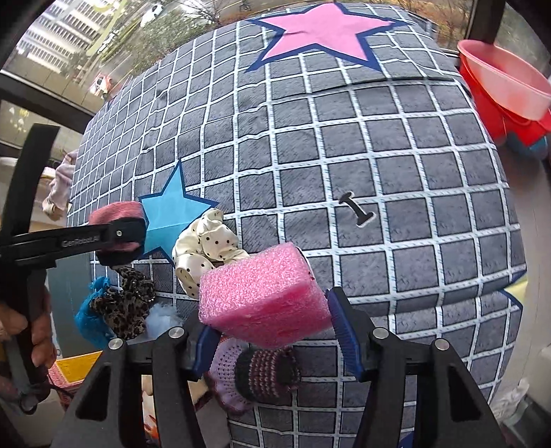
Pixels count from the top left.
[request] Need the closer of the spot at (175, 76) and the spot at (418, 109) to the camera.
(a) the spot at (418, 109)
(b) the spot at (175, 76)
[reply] (a)
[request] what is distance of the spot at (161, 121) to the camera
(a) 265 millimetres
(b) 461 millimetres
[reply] (a)
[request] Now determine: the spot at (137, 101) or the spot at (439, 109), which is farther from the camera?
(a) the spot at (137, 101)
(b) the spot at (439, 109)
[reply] (a)
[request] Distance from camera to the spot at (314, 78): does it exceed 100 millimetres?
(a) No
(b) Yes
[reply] (b)
